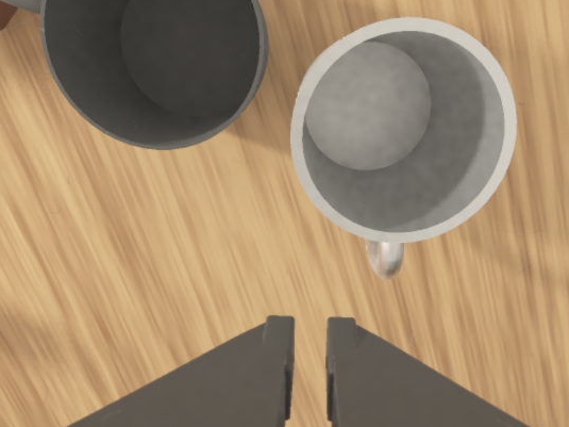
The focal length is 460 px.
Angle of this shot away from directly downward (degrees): 19
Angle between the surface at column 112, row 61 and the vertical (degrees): 7
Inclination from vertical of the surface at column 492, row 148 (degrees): 0
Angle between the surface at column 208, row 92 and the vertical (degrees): 90
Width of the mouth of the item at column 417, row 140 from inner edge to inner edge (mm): 66
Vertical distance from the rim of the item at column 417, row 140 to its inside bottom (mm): 88
